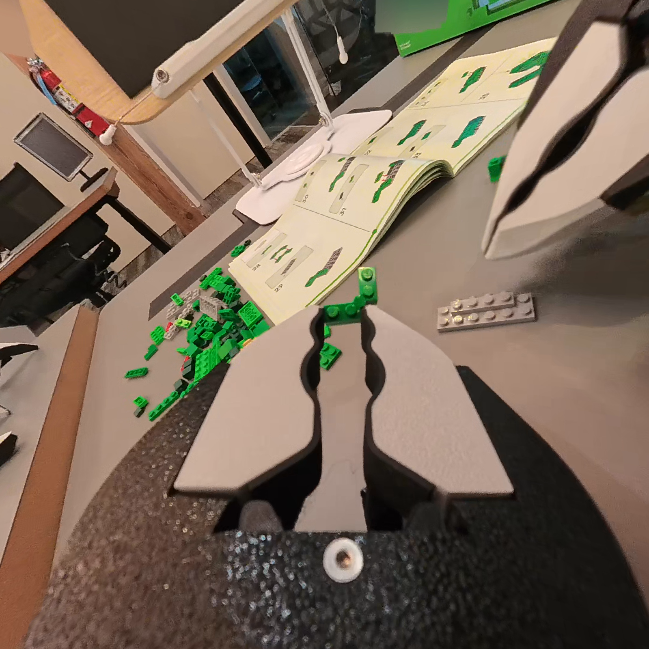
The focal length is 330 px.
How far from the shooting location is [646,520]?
98mm

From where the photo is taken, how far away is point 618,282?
5.82 inches

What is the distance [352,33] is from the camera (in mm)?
2711

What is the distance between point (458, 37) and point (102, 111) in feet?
1.591

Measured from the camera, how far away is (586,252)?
6.52 inches

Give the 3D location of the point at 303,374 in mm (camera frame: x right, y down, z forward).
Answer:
(-5, 14, 92)

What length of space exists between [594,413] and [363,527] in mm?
107

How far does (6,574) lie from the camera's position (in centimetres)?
21.4

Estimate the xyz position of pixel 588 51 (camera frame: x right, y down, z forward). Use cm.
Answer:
(10.4, -10.6, 12.5)

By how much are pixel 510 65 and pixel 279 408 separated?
1.425 ft

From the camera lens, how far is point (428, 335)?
0.188m

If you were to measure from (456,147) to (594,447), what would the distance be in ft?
0.884

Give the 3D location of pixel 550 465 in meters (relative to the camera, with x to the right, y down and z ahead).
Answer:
(0.047, 0.029, 0.064)

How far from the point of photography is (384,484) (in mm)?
71

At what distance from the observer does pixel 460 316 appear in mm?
179

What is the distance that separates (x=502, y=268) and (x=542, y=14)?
0.402 m

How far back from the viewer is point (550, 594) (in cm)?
4.3
